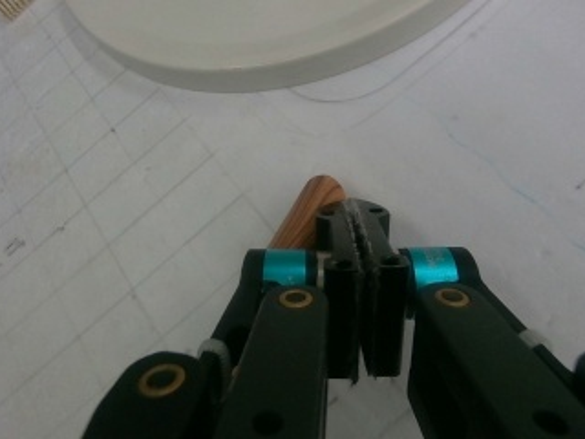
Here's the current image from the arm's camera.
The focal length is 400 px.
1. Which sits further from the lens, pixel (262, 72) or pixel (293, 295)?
pixel (262, 72)
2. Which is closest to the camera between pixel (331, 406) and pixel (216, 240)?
pixel (331, 406)
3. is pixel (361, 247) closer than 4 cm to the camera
no
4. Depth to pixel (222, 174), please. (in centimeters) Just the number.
13.3
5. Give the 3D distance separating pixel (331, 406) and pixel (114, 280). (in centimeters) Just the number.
8.1
